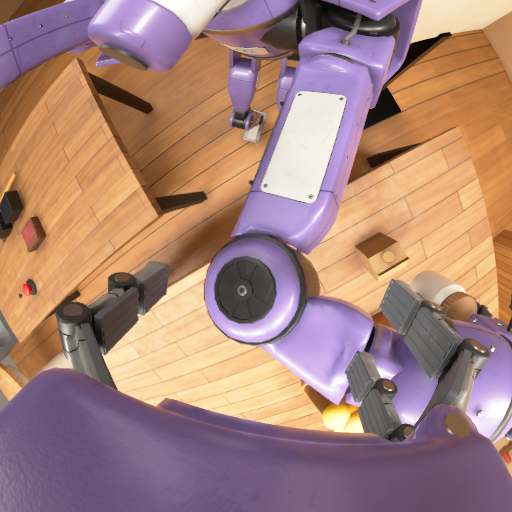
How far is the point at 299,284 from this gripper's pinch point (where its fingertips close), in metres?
0.053

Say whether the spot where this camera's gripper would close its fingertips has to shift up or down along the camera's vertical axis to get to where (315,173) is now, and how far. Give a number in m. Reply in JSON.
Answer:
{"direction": "up", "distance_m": 0.102}

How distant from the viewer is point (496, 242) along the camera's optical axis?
137.4 centimetres

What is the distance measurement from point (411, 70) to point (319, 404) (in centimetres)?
210.5

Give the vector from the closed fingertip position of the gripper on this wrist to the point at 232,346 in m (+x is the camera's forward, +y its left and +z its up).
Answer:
(0.741, 0.097, -0.309)

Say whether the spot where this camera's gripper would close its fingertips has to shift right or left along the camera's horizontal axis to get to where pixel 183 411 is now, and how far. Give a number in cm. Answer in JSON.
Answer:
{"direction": "left", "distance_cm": 2.1}

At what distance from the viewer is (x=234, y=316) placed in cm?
19.8

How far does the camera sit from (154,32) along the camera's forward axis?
0.097m

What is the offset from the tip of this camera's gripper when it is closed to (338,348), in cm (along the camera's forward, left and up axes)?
(3.4, -5.6, -4.2)

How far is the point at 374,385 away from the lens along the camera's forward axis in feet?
0.391

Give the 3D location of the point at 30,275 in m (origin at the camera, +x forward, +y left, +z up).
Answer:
(0.973, 1.259, -0.109)

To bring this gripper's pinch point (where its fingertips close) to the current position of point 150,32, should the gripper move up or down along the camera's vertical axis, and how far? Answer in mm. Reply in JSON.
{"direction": "up", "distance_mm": 165}

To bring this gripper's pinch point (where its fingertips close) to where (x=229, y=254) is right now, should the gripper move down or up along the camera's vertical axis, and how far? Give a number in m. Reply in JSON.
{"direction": "up", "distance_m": 0.032}

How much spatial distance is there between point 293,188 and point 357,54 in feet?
0.581

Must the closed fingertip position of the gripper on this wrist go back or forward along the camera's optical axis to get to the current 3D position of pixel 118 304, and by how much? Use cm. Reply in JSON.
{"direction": "back", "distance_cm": 5.3}

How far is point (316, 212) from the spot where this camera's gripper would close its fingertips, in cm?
9.6

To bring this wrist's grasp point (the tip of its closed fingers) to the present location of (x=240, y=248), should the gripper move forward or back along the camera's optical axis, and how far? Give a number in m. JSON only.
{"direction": "forward", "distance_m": 0.064}

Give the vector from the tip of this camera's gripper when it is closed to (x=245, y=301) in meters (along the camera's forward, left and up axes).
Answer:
(0.051, 0.017, -0.005)

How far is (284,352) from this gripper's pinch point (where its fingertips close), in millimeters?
73

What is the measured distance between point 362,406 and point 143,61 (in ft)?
0.864
